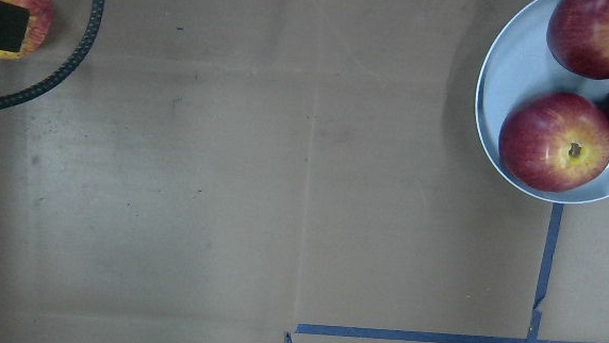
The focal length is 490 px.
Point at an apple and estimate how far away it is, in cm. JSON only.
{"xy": [556, 143], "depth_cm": 36.9}
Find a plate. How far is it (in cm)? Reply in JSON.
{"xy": [520, 68], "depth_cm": 42.2}
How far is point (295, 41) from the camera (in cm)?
42.1
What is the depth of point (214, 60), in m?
0.42
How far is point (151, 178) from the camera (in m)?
0.44
